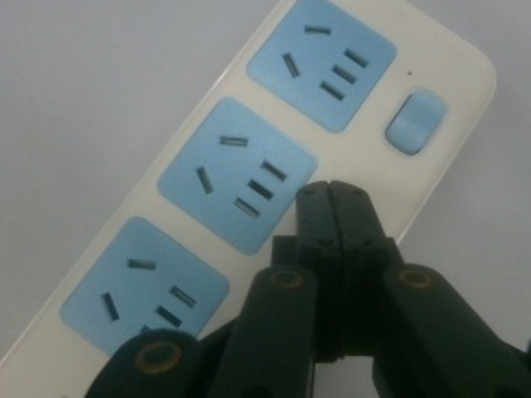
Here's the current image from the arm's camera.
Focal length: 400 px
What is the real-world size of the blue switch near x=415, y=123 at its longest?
1.9 cm

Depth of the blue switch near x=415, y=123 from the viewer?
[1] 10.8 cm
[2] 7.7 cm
[1]

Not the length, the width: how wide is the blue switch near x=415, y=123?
1.1 cm

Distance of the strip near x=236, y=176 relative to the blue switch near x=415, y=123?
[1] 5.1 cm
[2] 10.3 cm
[1]

